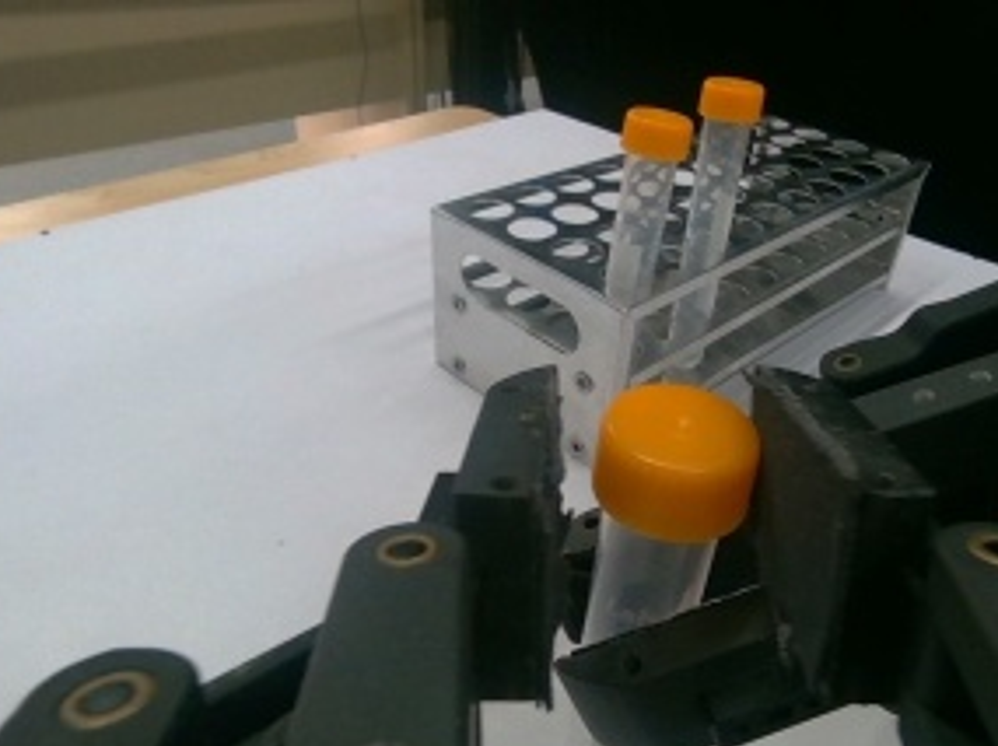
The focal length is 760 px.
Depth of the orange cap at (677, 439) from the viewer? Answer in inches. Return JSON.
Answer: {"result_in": 3.9}
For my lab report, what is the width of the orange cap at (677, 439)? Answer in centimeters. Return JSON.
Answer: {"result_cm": 2.0}
